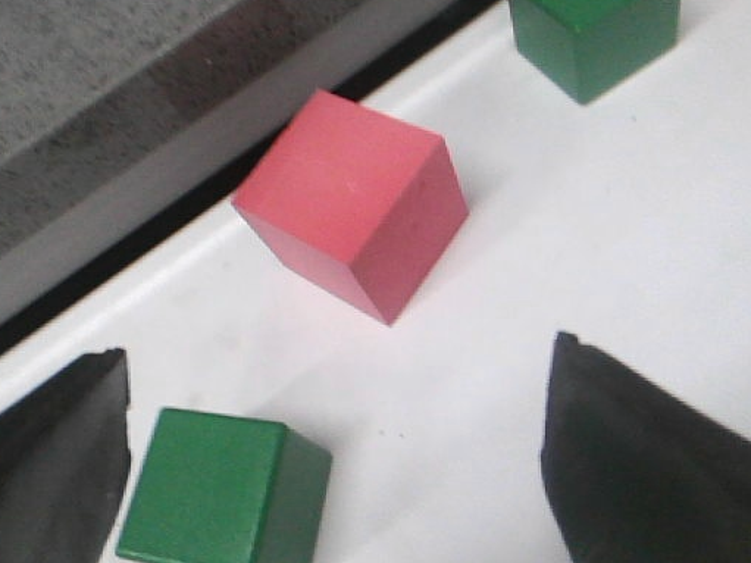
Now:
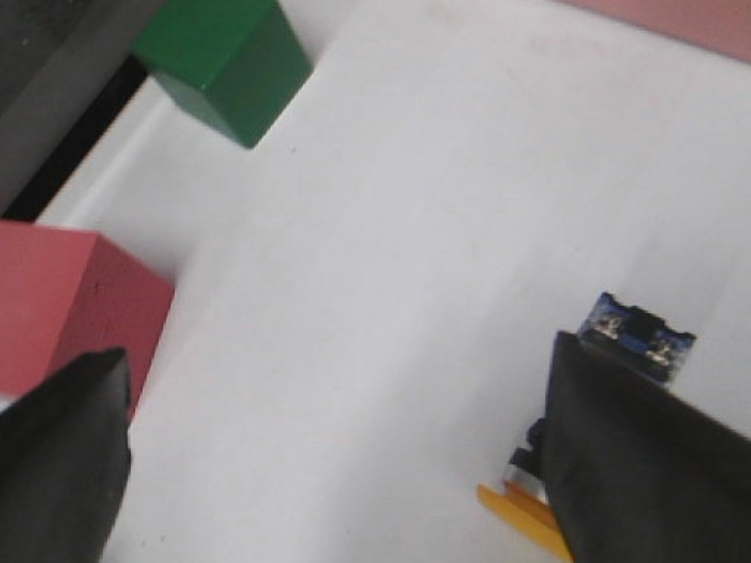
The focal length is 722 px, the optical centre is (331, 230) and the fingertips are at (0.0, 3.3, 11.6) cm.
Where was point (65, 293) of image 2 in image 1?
[398, 181]
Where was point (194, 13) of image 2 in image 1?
out of view
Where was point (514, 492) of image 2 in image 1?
out of view
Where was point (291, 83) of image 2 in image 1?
[652, 52]
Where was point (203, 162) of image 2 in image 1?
[526, 106]
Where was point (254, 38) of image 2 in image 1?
out of view
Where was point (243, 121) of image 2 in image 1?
[590, 76]
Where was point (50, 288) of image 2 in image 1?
[384, 173]
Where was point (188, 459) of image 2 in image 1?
[446, 375]
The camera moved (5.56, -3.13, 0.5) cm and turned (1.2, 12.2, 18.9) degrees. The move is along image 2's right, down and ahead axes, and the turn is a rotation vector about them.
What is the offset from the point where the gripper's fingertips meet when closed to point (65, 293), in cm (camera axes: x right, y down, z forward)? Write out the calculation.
In image 1: (398, 181)
Lens distortion: small
With the camera's turn undone = (398, 181) rotated by (-1.2, -12.2, -18.9) degrees = (229, 202)
Disparity in x = 229 - 65 = 164 px
Pixels from centre = 229 - 331 = -102 px
Depth = (focal length × move right - pixels from centre × move ahead) / disparity = (722 × 5.56 - (-102) × 0.5) / 164 = (4014.32 - (-51)) / 164 = 4065.32 / 164 = 24.8 cm
Right of the camera = (x - centre x) × depth / focal length = (65 - 331) × 24.8 / 722 = -9.1 cm
Down from the camera = (y - centre y) × depth / focal length = (293 - 230) × 24.8 / 722 = 2.2 cm
Offset = (right, down, depth) - fingertips = (-9.1, 2.2, 24.8) - (0.0, 3.3, 11.6) = (-9.1, -1.1, 13.2) cm
Is that point where the fingertips would close? no
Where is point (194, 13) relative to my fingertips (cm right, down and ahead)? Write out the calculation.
In image 1: out of view, so can't triangulate
Depth ≈ 30.1 cm
Right of the camera = (x - centre x) × depth / focal length = (194 - 331) × 30.1 / 722 = -5.7 cm
Down from the camera = (y - centre y) × depth / focal length = (13 - 230) × 30.1 / 722 = -9.0 cm
Offset = (right, down, depth) - fingertips = (-5.7, -9.0, 30.1) - (0.0, 3.3, 11.6) = (-5.7, -12.3, 18.5) cm
Is that point where the fingertips would close? no
